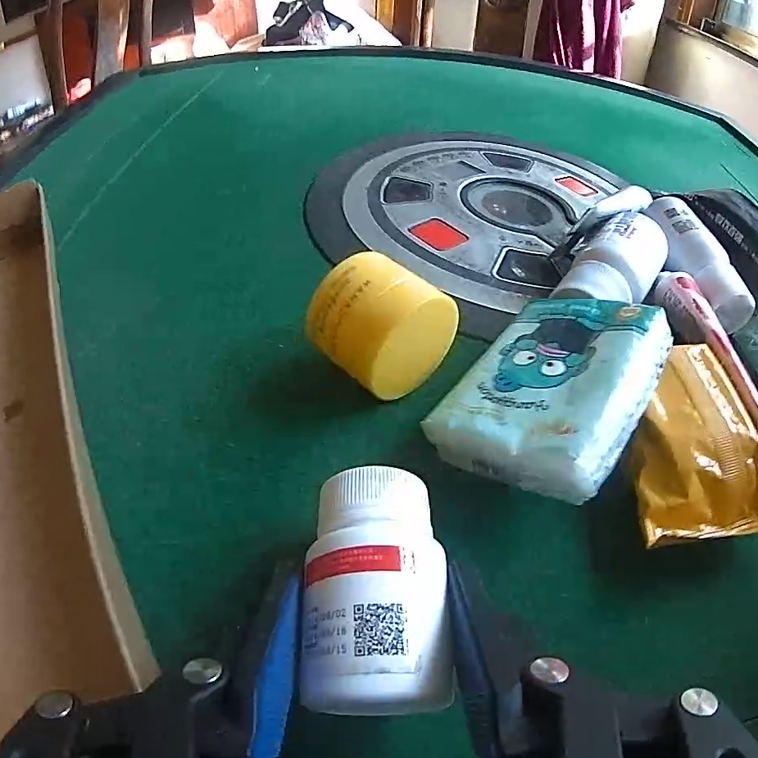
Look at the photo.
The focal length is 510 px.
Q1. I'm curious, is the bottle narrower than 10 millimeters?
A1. no

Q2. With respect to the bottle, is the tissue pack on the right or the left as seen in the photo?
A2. right

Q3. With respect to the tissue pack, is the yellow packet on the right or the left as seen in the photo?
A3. right

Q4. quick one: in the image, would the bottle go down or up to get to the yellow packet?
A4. up

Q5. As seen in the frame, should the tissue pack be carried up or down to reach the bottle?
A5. down

